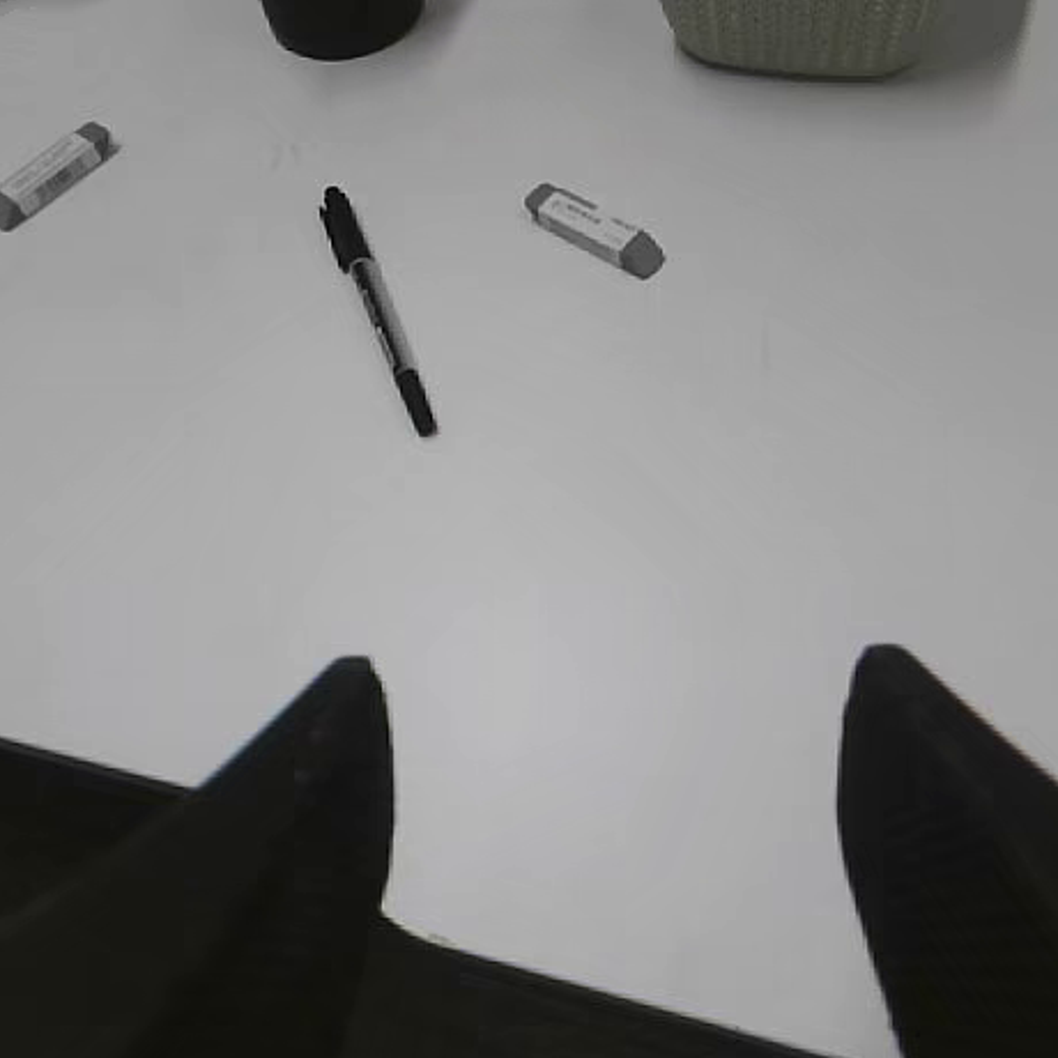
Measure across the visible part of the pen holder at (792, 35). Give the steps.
Actual span: about 10.9 cm
Edge pixels: (677, 36), (925, 36)
Apparent span = 925 - 677 = 248 px
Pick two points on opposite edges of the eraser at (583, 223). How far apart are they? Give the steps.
Actual span: about 6.5 cm
Edge pixels: (529, 193), (660, 265)
Apparent span = sqrt((660 - 529)^2 + (265 - 193)^2) = 149 px
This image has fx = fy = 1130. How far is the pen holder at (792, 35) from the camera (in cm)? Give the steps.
Distance = focal length * actual span / apparent span = 1130 * 10.9 / 248 = 49.7 cm
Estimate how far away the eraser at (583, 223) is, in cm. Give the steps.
Distance = focal length * actual span / apparent span = 1130 * 6.5 / 149 = 49.3 cm
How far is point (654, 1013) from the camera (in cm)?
31.6
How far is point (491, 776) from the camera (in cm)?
35.3
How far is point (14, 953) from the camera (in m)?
0.070
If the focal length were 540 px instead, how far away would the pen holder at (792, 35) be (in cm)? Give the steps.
Distance = focal length * actual span / apparent span = 540 * 10.9 / 248 = 23.7 cm
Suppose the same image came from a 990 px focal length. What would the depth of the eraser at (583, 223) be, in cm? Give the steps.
Distance = focal length * actual span / apparent span = 990 * 6.5 / 149 = 43.2 cm
